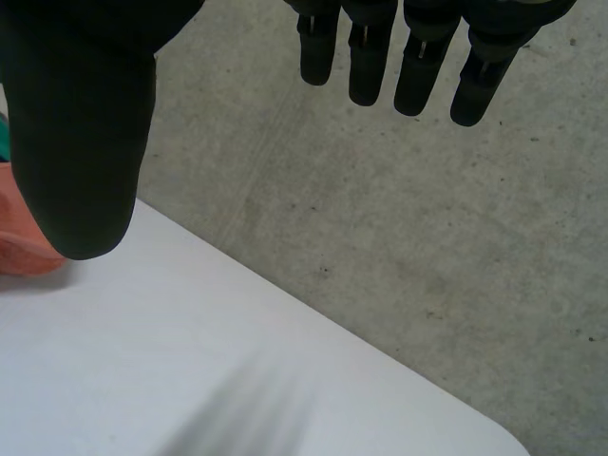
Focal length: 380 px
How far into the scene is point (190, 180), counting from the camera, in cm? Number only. 75.9
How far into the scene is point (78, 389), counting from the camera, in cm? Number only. 30.8
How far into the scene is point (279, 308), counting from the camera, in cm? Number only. 64.3
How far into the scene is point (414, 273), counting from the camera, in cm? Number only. 66.5
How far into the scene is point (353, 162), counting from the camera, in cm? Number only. 67.3
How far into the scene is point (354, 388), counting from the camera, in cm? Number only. 52.5
